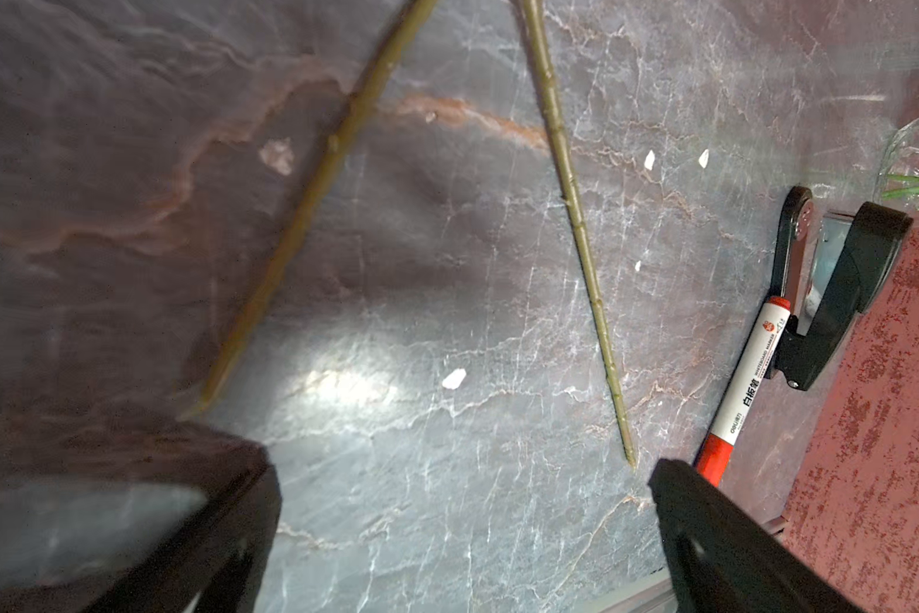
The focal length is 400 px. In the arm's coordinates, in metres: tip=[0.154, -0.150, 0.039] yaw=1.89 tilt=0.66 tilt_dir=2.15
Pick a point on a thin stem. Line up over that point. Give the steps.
Thin stem: pixel (566, 167)
Spot straight below the gripper: (406, 413)
Error right in the picture ~ 0.060 m
Error up in the picture ~ 0.064 m
Picture right, in the arm's axes = (cos(yaw), sin(yaw)) = (cos(1.89), sin(1.89)) = (-0.314, 0.949)
Picture up, in the arm's axes = (-sin(yaw), cos(yaw)) = (-0.949, -0.314)
Move = error right * picture right + error up * picture up = 0.060 * (-0.314, 0.949) + 0.064 * (-0.949, -0.314) = (-0.080, 0.037) m
New position = tip + move = (0.154, -0.150) + (-0.080, 0.037) = (0.074, -0.113) m
Length of the move = sqrt((-0.080)**2 + 0.037**2) = 0.088 m
Lined up before the move (within 0.02 m)? 0.088 >= 0.02, so no
